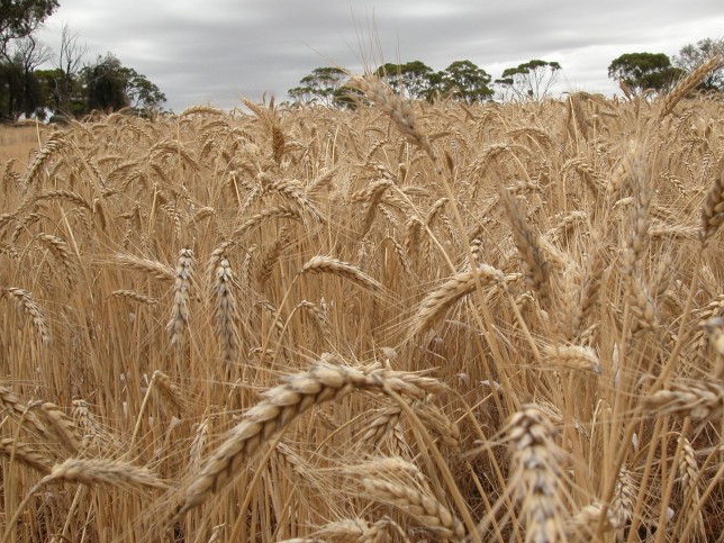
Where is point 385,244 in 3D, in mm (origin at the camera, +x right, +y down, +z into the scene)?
(109, -126, 2796)

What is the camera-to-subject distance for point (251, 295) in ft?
7.11

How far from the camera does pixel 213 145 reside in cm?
507

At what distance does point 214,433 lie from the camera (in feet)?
5.84

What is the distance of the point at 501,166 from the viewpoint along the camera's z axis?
4.01 metres

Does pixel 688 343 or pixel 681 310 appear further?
pixel 681 310

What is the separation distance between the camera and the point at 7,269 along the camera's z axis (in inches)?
152

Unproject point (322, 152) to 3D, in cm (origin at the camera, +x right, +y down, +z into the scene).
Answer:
(-28, -86, 433)

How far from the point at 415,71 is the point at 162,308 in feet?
126

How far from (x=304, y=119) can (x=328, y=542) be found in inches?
257

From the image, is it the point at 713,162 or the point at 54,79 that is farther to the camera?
the point at 54,79

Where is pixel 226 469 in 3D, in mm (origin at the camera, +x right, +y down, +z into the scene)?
(-183, 268, 819)

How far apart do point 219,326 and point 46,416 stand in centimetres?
44

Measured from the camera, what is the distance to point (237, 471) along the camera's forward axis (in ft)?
2.76

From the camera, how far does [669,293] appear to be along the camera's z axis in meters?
1.49

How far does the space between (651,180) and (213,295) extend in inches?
49.2

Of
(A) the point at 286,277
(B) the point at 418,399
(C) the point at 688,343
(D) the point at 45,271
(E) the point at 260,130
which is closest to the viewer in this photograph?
(B) the point at 418,399

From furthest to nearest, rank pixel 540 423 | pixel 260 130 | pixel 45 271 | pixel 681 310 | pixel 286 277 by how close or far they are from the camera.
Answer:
1. pixel 260 130
2. pixel 45 271
3. pixel 286 277
4. pixel 681 310
5. pixel 540 423

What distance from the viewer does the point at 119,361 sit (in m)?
2.65

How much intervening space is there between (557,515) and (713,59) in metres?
2.21

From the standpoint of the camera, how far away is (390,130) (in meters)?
5.19

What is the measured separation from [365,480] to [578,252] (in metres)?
0.85

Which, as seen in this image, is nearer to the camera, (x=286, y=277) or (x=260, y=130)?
(x=286, y=277)
